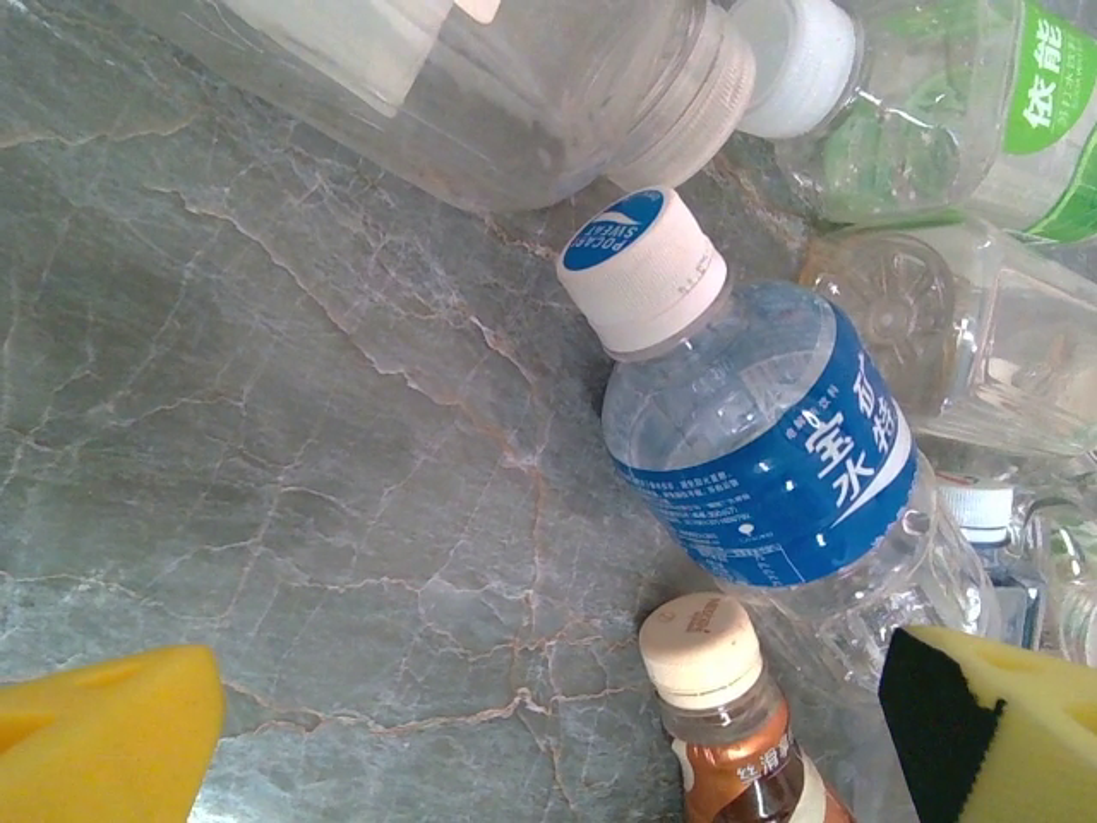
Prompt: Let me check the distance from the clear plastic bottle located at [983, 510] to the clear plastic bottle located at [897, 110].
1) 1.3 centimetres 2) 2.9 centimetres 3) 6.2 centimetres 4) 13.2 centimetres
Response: 4)

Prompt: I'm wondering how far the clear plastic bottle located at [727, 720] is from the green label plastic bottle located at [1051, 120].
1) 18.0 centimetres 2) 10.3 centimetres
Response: 1)

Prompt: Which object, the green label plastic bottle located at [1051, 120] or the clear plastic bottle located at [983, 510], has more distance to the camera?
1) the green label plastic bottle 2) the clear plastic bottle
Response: 2)

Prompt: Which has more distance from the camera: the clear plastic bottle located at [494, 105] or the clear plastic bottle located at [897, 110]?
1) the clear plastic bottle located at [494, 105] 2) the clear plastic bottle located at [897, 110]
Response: 2)

